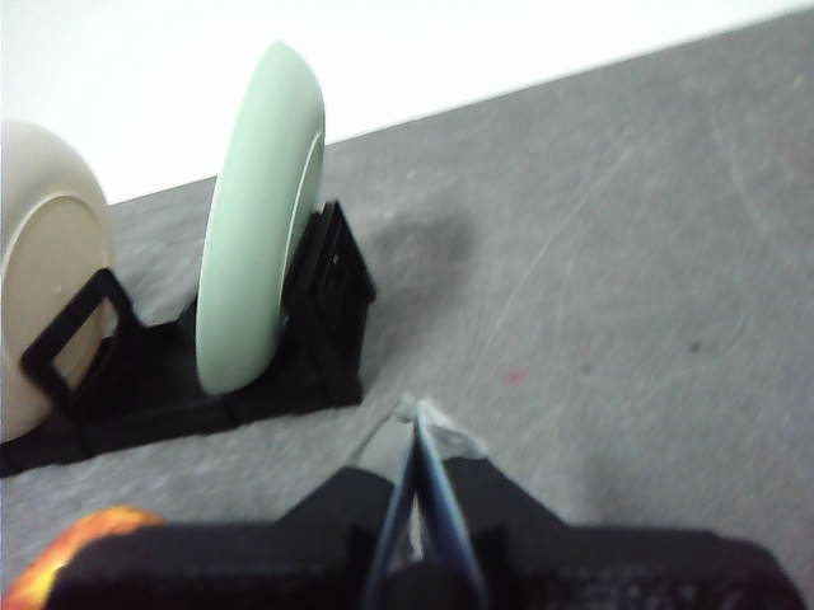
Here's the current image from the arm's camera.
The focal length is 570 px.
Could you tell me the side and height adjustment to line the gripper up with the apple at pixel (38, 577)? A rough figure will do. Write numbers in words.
Left by fourteen centimetres and down by nine centimetres.
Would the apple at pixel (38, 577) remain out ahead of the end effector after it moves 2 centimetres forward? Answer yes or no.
Yes.
